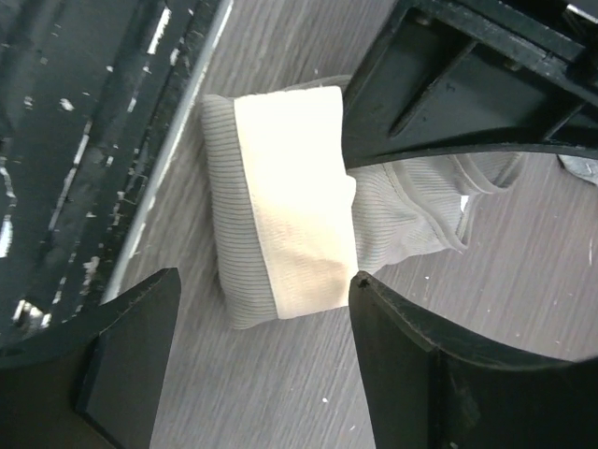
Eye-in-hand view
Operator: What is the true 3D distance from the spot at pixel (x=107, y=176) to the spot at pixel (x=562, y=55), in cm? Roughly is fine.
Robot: 14 cm
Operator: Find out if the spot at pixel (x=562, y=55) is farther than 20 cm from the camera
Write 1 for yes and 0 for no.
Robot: 0
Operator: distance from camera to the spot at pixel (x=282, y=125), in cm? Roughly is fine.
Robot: 14 cm
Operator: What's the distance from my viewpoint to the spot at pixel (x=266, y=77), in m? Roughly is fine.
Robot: 0.17 m
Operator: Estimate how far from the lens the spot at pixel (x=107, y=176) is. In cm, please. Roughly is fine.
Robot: 14 cm
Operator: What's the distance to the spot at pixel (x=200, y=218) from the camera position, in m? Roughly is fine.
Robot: 0.16 m
